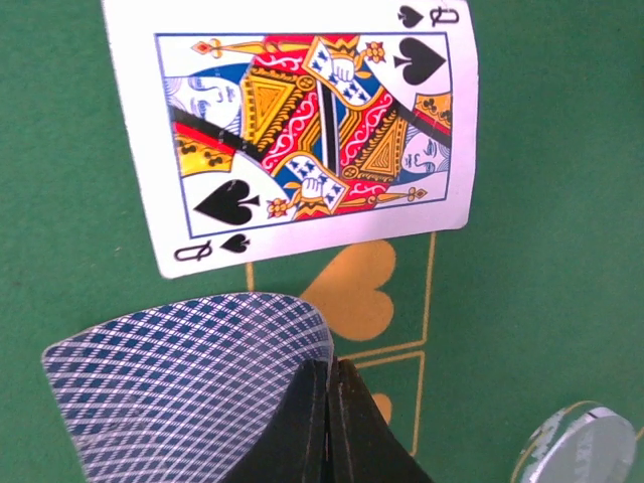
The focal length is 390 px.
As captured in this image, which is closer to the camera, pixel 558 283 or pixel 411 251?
pixel 411 251

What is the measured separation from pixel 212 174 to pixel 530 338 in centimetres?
12.7

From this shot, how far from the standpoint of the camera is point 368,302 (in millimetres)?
115

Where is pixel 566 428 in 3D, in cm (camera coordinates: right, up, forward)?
(9.9, -7.5, 15.7)

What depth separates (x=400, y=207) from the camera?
10.8 centimetres

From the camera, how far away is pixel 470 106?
0.352 ft

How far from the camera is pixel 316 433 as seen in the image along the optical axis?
0.216 feet

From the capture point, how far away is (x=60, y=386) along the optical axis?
0.088 metres

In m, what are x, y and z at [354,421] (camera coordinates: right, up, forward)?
(0.006, -0.030, 0.065)

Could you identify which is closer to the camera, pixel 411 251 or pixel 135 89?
pixel 135 89

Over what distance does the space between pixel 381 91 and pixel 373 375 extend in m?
0.084

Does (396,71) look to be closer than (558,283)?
Yes

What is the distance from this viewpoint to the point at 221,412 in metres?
0.102

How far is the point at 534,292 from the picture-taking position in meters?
0.138

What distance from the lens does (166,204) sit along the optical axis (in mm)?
87

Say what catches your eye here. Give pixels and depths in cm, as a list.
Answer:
- pale disc [579,448]: 15.8 cm

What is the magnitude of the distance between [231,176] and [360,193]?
33 millimetres

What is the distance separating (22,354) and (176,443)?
4.2cm
